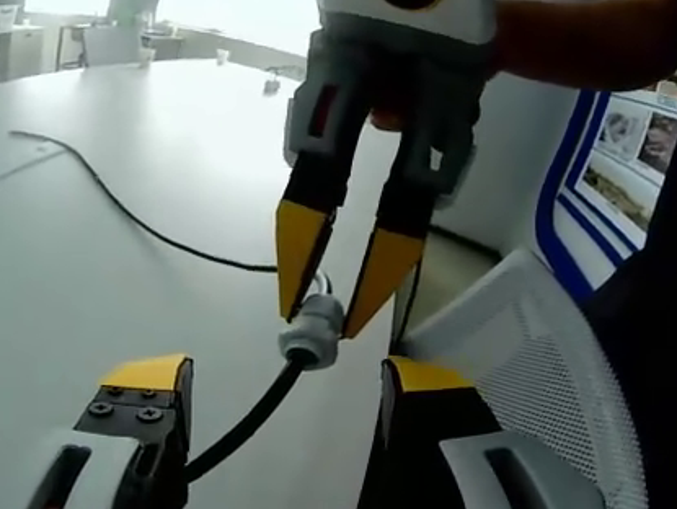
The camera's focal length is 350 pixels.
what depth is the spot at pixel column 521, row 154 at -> It's roughly 81.7 in from the lens.
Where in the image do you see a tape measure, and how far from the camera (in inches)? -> I can't see the tape measure here.
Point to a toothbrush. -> There isn't a toothbrush in this view.
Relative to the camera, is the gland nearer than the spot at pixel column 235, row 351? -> yes
